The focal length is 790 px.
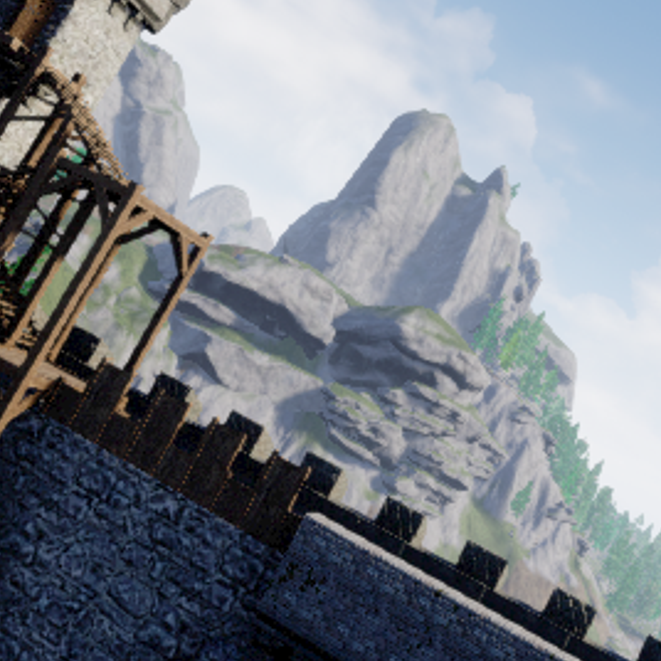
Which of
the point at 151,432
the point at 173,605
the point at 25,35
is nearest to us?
the point at 173,605

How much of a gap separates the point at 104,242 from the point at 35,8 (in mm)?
13527

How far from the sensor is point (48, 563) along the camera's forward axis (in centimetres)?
2313

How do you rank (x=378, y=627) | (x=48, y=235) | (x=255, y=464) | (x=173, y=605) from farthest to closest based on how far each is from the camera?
1. (x=48, y=235)
2. (x=255, y=464)
3. (x=173, y=605)
4. (x=378, y=627)

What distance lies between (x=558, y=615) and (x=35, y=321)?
19318mm

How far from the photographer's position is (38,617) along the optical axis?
22812 mm

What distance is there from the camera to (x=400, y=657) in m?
18.5

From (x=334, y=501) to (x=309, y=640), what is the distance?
5.57 meters

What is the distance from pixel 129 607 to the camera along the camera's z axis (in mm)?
21925

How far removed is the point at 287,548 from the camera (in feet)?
68.0

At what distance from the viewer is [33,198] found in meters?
25.0

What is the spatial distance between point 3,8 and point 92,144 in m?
11.8

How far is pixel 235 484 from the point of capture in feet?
71.1

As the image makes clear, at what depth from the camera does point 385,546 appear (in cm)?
2337

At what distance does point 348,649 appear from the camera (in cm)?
1902

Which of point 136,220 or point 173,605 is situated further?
point 136,220

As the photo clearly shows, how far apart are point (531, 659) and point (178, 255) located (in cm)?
1706

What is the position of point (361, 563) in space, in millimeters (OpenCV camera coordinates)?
(922, 5772, 19440)

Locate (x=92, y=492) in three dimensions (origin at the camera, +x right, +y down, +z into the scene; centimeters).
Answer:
(-619, 450, 2321)

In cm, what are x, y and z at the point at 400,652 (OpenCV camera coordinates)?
(180, 768, 1855)

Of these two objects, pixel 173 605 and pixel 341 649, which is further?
pixel 173 605

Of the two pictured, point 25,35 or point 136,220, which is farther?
point 25,35

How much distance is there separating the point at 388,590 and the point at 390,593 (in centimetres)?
9
